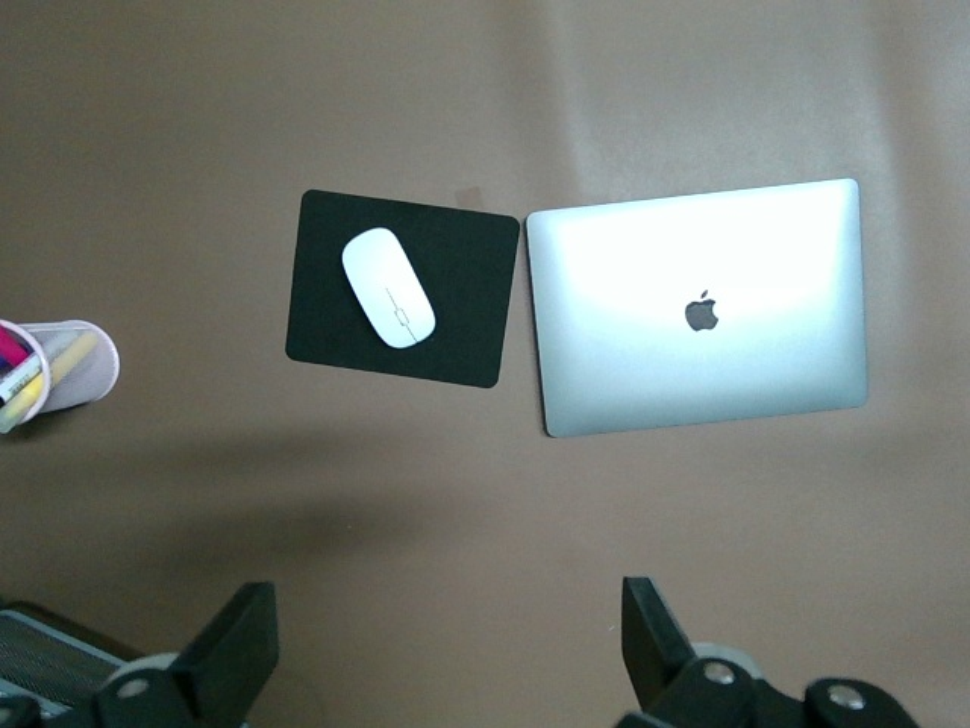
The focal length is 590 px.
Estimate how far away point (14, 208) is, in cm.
55.7
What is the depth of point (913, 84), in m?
0.522
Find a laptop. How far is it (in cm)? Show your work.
Pixel: (691, 310)
Edge pixels: (535, 325), (862, 292)
Apparent size = sqrt((862 - 535)^2 + (325 - 292)^2) = 329 px
Physical size ≈ 30.4 cm
Distance = focal length * physical size / apparent size = 590 * 30.4 / 329 = 54.5 cm
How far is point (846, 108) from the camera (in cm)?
52.6
